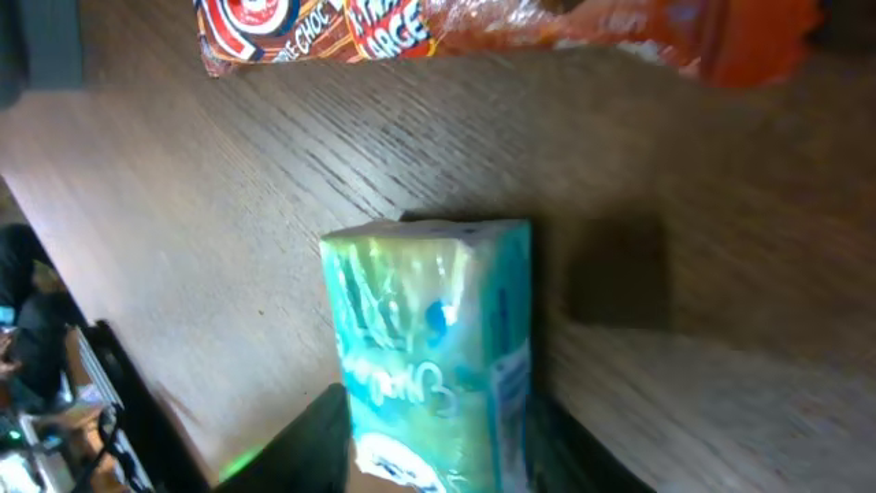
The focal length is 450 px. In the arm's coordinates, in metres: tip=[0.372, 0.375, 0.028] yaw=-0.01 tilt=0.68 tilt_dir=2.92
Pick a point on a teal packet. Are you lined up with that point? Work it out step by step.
Teal packet: pixel (427, 278)
Spot straight below the gripper: (438, 403)
Error right in the picture ≈ -0.004 m
Error up in the picture ≈ 0.028 m
Picture right, in the arm's axes = (cos(yaw), sin(yaw)) = (cos(-0.01), sin(-0.01)) = (1.000, -0.010)
Picture up, in the arm's axes = (-sin(yaw), cos(yaw)) = (0.010, 1.000)
Move = error right × picture right + error up × picture up = -0.004 × (1.000, -0.010) + 0.028 × (0.010, 1.000) = (-0.004, 0.028) m
Goal = tip + move = (0.372, 0.375) + (-0.004, 0.028) = (0.368, 0.403) m
Length of the move = √((-0.004)² + 0.028²) = 0.028 m
Lined up (within 0.02 m)? 0.028 ≥ 0.02, so no
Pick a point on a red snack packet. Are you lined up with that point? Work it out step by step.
Red snack packet: pixel (290, 28)
Spot straight below the gripper: (438, 403)
Error right in the picture ≈ -0.064 m
Error up in the picture ≈ 0.082 m
Picture right, in the arm's axes = (cos(yaw), sin(yaw)) = (cos(-0.01), sin(-0.01)) = (1.000, -0.010)
Picture up, in the arm's axes = (-sin(yaw), cos(yaw)) = (0.010, 1.000)
Move = error right × picture right + error up × picture up = -0.064 × (1.000, -0.010) + 0.082 × (0.010, 1.000) = (-0.063, 0.083) m
Goal = tip + move = (0.372, 0.375) + (-0.063, 0.083) = (0.309, 0.458) m
Length of the move = √((-0.063)² + 0.083²) = 0.104 m
Lined up (within 0.02 m)? 0.104 ≥ 0.02, so no
